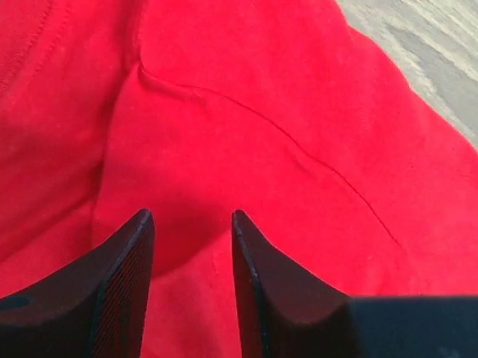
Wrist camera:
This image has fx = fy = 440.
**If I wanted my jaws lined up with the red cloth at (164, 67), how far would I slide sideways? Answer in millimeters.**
Estimate: 13 mm to the left.

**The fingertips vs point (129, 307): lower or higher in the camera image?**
In the camera image, the fingertips appear higher than point (129, 307).

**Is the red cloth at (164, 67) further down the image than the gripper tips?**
No.

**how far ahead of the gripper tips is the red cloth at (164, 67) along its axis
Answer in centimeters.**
7.9 cm forward.

